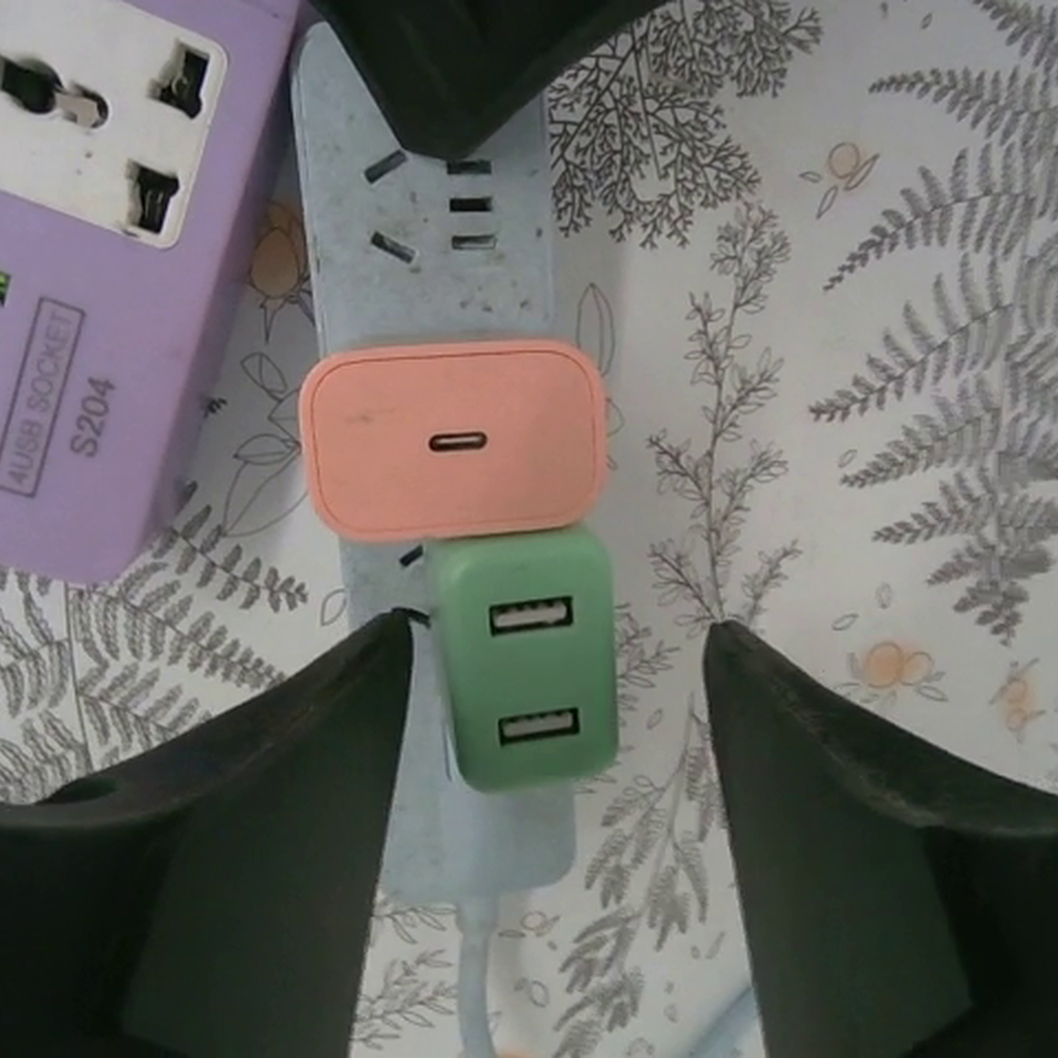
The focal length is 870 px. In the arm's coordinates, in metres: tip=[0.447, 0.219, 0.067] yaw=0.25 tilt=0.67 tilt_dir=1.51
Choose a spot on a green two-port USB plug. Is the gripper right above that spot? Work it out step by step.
Green two-port USB plug: pixel (525, 657)
Spot straight below the gripper: (554, 636)
Error right in the picture: about -0.008 m
Error up in the picture: about 0.004 m
Picture right, in the arm's axes = (cos(yaw), sin(yaw)) = (cos(0.25), sin(0.25)) = (0.969, 0.247)
Picture up, in the arm's axes = (-sin(yaw), cos(yaw)) = (-0.247, 0.969)
Move = error right * picture right + error up * picture up = -0.008 * (0.969, 0.247) + 0.004 * (-0.247, 0.969) = (-0.009, 0.002) m
Target = tip + move = (0.447, 0.219) + (-0.009, 0.002) = (0.438, 0.221) m
Distance to move = sqrt((-0.009)^2 + 0.002^2) = 0.009 m
Lined up (within 0.02 m)? 0.009 < 0.02, so yes
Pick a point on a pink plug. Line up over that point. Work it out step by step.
Pink plug: pixel (455, 435)
Spot straight below the gripper: (554, 636)
Error right in the picture: about -0.018 m
Error up in the picture: about 0.036 m
Picture right, in the arm's axes = (cos(yaw), sin(yaw)) = (cos(0.25), sin(0.25)) = (0.969, 0.247)
Picture up, in the arm's axes = (-sin(yaw), cos(yaw)) = (-0.247, 0.969)
Move = error right * picture right + error up * picture up = -0.018 * (0.969, 0.247) + 0.036 * (-0.247, 0.969) = (-0.026, 0.030) m
Target = tip + move = (0.447, 0.219) + (-0.026, 0.030) = (0.421, 0.249) m
Distance to move = sqrt((-0.026)^2 + 0.030^2) = 0.040 m
Already lined up (within 0.02 m)? 0.040 >= 0.02, so no
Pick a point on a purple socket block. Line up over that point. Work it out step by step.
Purple socket block: pixel (42, 287)
Spot straight below the gripper: (554, 636)
Error right in the picture: about -0.080 m
Error up in the picture: about 0.058 m
Picture right, in the arm's axes = (cos(yaw), sin(yaw)) = (cos(0.25), sin(0.25)) = (0.969, 0.247)
Picture up, in the arm's axes = (-sin(yaw), cos(yaw)) = (-0.247, 0.969)
Move = error right * picture right + error up * picture up = -0.080 * (0.969, 0.247) + 0.058 * (-0.247, 0.969) = (-0.092, 0.036) m
Target = tip + move = (0.447, 0.219) + (-0.092, 0.036) = (0.355, 0.255) m
Distance to move = sqrt((-0.092)^2 + 0.036^2) = 0.099 m
Already lined up (within 0.02 m)? 0.099 >= 0.02, so no
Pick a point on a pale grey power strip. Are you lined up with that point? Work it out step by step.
Pale grey power strip: pixel (378, 223)
Spot straight below the gripper: (554, 636)
Error right in the picture: about -0.026 m
Error up in the picture: about 0.069 m
Picture right, in the arm's axes = (cos(yaw), sin(yaw)) = (cos(0.25), sin(0.25)) = (0.969, 0.247)
Picture up, in the arm's axes = (-sin(yaw), cos(yaw)) = (-0.247, 0.969)
Move = error right * picture right + error up * picture up = -0.026 * (0.969, 0.247) + 0.069 * (-0.247, 0.969) = (-0.042, 0.060) m
Target = tip + move = (0.447, 0.219) + (-0.042, 0.060) = (0.405, 0.279) m
Distance to move = sqrt((-0.042)^2 + 0.060^2) = 0.073 m
Lined up (within 0.02 m)? 0.073 >= 0.02, so no
